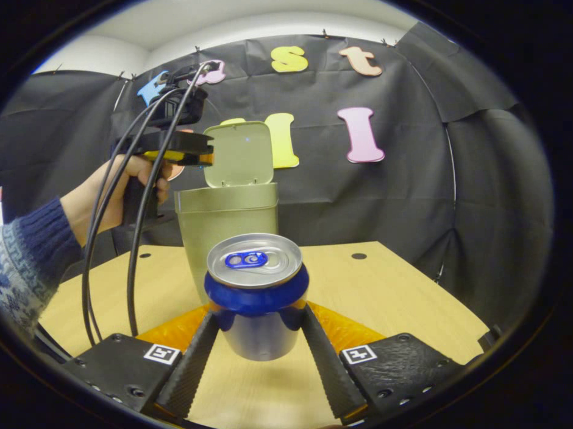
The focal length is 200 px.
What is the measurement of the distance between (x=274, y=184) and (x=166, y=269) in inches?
20.63

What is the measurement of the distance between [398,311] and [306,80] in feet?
3.508

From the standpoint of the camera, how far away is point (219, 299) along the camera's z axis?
9.2cm

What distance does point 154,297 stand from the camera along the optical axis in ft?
1.245

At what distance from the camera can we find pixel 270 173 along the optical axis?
49.4cm

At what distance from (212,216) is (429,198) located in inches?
35.24

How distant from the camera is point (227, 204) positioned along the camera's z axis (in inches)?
12.75

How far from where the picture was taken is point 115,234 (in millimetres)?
788

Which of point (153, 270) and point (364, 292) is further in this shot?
point (153, 270)

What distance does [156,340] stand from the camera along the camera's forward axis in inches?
2.58

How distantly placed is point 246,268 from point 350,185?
2.481 feet

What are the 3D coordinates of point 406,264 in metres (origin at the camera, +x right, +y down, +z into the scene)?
(0.394, 0.175, 0.524)

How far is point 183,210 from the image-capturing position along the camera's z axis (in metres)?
0.323

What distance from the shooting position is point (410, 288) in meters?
0.388

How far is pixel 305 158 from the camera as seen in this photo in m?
0.794

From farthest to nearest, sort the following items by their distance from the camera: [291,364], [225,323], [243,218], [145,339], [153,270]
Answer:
[153,270] → [243,218] → [291,364] → [225,323] → [145,339]

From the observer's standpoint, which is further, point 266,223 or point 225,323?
point 266,223

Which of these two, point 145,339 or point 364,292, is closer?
point 145,339

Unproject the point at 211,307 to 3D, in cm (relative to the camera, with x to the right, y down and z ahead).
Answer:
(-4.5, 6.5, 10.1)

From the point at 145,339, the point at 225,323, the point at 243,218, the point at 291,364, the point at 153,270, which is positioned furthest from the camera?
the point at 153,270

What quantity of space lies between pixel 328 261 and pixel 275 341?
544 millimetres

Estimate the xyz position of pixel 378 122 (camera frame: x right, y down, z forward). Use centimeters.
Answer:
(41.9, -45.5, 70.0)

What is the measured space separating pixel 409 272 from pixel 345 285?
21.3cm
